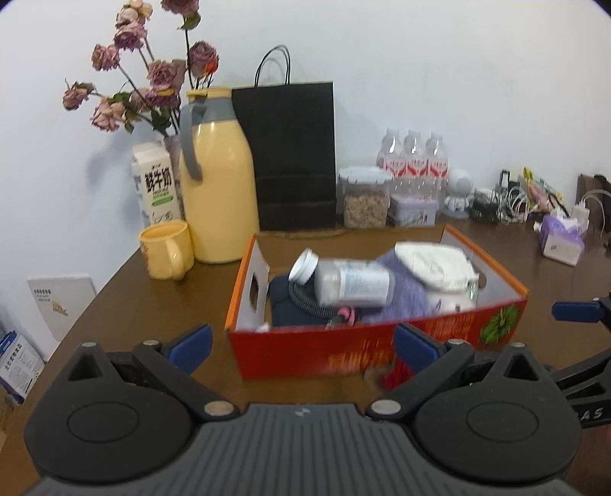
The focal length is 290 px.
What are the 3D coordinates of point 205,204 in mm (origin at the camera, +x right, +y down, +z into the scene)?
(-166, -85, 457)

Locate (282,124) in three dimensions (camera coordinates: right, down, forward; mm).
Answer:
(-43, -269, 546)

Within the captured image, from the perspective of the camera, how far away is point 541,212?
64.3 cm

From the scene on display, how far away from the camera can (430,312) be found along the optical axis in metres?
0.29

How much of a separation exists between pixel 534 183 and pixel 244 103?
0.89 metres

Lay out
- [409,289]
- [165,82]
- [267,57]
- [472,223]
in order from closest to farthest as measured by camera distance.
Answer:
1. [409,289]
2. [165,82]
3. [267,57]
4. [472,223]

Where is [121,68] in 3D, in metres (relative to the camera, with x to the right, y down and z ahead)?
(-0.489, -0.502, 0.524)

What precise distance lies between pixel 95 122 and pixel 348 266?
0.51 m

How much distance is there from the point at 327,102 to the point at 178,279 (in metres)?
0.44

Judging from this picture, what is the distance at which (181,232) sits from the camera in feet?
1.49

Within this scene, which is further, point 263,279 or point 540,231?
point 540,231

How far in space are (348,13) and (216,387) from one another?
804mm

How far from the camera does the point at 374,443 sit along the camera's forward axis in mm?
47

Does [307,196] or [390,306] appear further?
[307,196]

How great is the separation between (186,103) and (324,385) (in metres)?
0.61

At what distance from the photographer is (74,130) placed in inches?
22.71

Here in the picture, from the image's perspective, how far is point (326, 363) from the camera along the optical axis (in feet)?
0.84

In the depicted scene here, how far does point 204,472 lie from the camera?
38mm

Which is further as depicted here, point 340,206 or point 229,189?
point 340,206

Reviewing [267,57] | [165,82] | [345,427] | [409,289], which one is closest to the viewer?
[345,427]

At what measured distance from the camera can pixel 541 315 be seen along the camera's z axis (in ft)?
1.01

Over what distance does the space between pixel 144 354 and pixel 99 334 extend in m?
0.35

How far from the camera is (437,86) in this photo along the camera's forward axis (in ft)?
1.98
